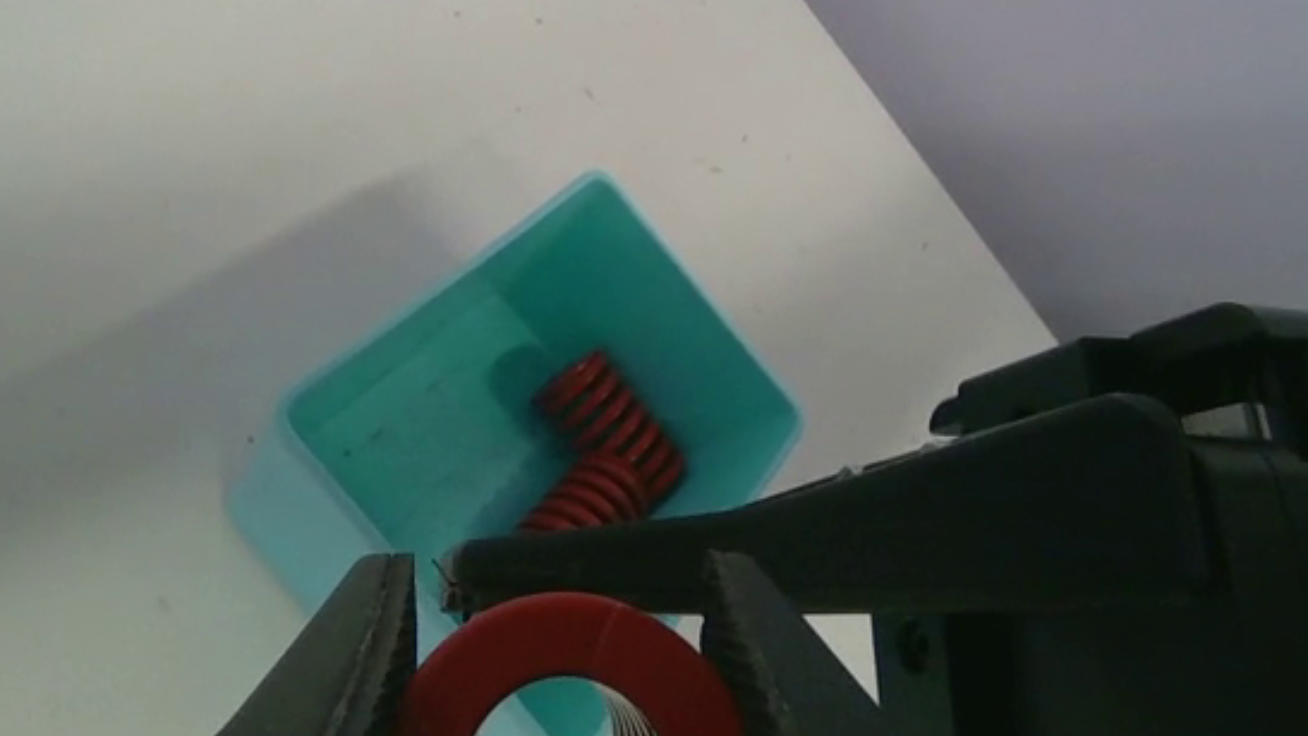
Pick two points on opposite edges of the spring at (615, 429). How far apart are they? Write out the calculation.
Actual size ~ 5.3 cm
Opposite edges: (563, 371), (670, 491)
Size in the image = sqrt((670 - 563)**2 + (491 - 371)**2) = 161 px
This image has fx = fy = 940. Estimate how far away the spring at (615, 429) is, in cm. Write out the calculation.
Distance = focal length * actual size / size in the image = 940 * 5.3 / 161 = 30.9 cm
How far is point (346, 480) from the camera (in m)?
0.280
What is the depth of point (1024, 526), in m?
0.090
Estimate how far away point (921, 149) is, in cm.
62.0
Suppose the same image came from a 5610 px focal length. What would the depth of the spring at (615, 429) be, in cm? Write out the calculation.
Distance = focal length * actual size / size in the image = 5610 * 5.3 / 161 = 184.7 cm
